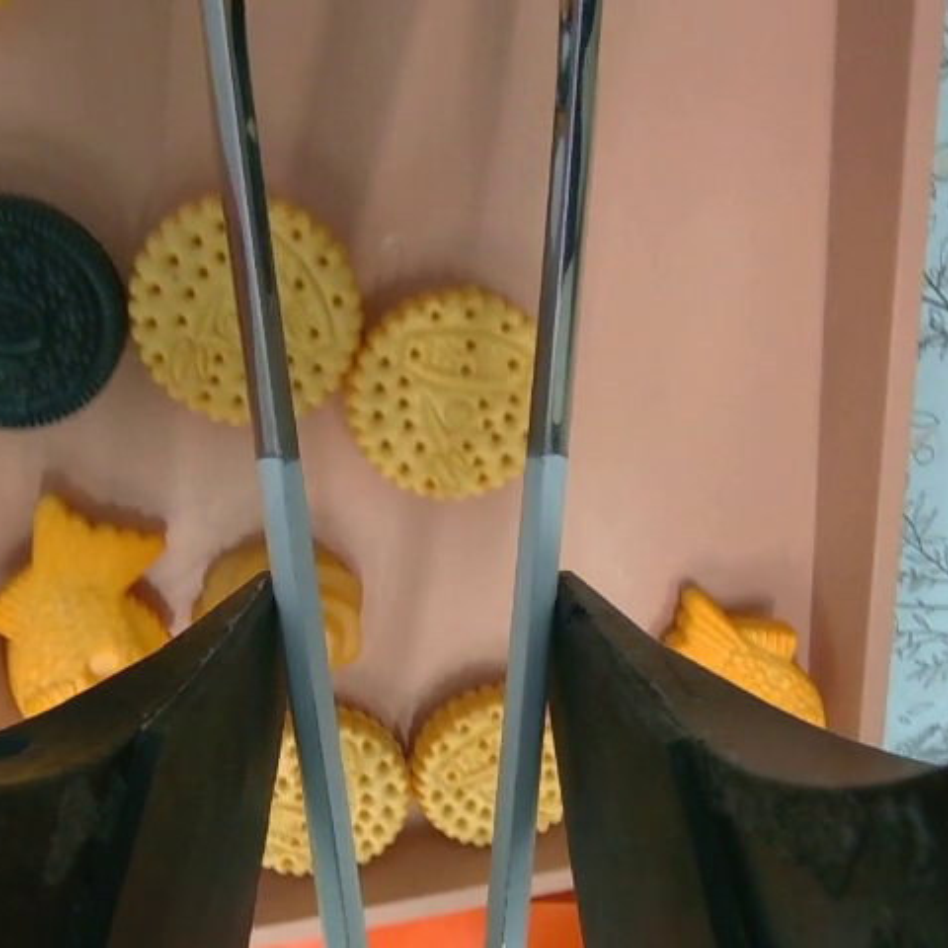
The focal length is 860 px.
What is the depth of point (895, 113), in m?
0.18
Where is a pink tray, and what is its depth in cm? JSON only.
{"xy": [881, 297], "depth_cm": 19.2}
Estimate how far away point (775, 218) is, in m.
0.20
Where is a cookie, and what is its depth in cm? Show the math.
Position in the image: (441, 392)
Edge pixels: (429, 497), (445, 287)
Span in the image = sqrt((445 - 429)^2 + (497 - 287)^2) = 211 px
Physical span ≈ 4.7 cm
Distance = focal length * physical span / span in the image = 860 * 4.7 / 211 = 19.2 cm
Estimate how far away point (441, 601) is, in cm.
21.7
